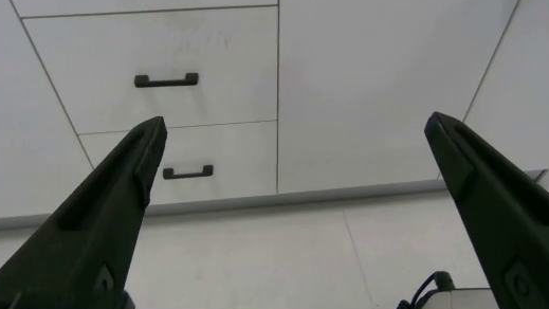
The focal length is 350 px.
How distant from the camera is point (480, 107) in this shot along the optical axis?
2.284 feet

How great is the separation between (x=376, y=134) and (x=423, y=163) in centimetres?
16.7

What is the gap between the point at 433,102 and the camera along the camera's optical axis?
0.673 m

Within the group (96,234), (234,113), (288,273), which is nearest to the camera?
(96,234)

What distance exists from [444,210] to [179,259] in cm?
67.4

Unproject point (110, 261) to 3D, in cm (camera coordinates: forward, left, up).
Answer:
(8.4, 4.0, -2.6)

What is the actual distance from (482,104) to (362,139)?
252mm

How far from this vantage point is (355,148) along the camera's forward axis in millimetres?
730

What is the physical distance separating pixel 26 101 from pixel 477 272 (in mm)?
959

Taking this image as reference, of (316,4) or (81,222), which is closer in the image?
(81,222)

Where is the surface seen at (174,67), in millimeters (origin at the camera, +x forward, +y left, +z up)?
(556, 164, 142)

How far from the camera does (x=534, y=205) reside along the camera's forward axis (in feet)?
0.287

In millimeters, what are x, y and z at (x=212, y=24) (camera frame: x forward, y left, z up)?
(518, 95, 197)

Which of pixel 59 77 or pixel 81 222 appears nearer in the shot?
pixel 81 222

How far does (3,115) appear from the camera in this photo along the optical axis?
1.897 ft

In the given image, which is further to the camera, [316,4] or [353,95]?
[353,95]

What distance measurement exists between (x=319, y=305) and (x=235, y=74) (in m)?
0.500

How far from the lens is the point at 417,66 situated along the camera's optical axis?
61.2cm

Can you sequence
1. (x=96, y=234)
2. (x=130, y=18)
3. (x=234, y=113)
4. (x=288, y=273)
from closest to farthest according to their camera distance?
(x=96, y=234) → (x=130, y=18) → (x=234, y=113) → (x=288, y=273)

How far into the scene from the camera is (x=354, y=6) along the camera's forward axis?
0.526 meters

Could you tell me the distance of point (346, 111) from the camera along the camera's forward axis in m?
0.662

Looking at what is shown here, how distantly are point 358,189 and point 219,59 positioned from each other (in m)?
0.516

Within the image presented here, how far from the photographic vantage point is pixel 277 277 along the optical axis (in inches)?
30.08
